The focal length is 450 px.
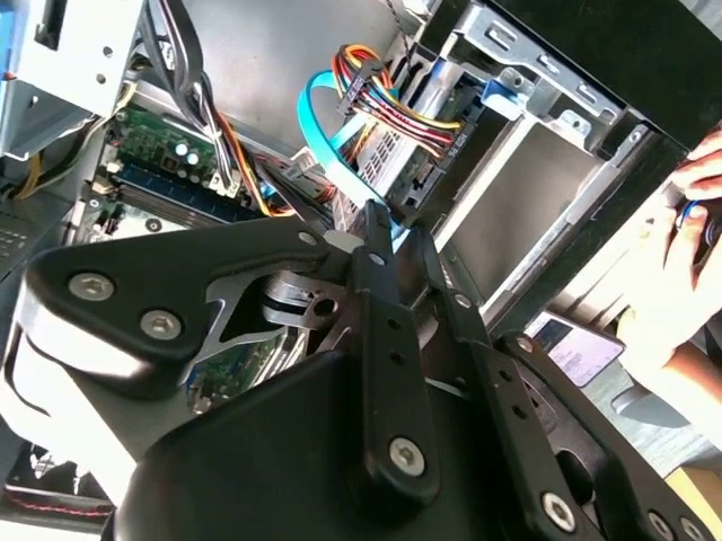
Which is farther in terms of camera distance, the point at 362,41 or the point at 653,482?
the point at 362,41

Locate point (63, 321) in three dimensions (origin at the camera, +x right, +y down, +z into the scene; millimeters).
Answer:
(-43, 8, 65)

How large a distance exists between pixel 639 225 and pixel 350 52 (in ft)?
1.187

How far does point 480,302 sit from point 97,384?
0.236 metres

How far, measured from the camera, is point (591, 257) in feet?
0.710

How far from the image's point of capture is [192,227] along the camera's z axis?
1.143ft

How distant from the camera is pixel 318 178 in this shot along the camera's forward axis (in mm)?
300

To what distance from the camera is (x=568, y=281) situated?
8.76 inches

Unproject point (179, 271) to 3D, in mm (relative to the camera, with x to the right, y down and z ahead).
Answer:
(-33, 1, 82)

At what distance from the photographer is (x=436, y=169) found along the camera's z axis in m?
0.204

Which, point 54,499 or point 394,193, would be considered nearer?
point 394,193

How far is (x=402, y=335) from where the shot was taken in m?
0.090

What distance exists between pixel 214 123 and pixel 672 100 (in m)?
0.224

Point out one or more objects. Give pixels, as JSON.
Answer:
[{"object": "light-blue flat cable", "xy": [322, 140]}]

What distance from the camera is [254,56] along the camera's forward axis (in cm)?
30.9

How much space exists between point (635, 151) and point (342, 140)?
163 millimetres

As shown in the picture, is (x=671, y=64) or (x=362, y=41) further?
(x=362, y=41)

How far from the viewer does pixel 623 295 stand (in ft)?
1.556
